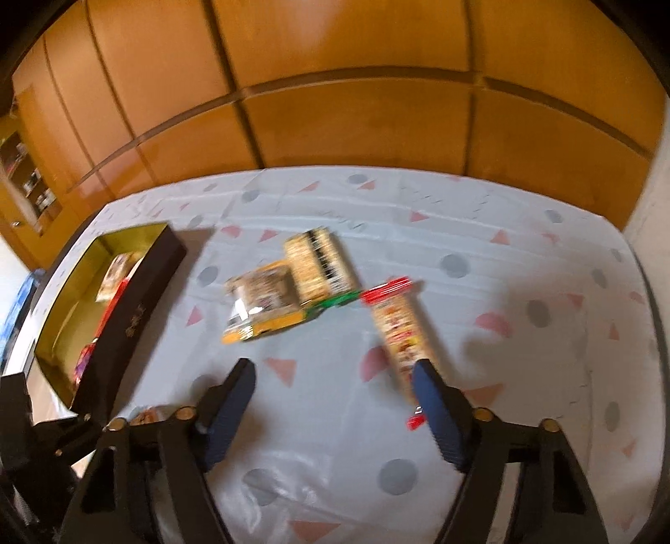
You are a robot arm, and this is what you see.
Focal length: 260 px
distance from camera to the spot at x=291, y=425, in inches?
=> Around 7.0 inches.
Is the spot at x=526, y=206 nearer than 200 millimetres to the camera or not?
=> Nope.
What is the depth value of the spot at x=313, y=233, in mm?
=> Around 277 millimetres.
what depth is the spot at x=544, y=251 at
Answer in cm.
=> Around 23.3 centimetres.
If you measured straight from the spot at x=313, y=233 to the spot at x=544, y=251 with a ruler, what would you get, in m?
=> Around 0.282 metres.
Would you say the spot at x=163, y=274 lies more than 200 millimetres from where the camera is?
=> Yep.
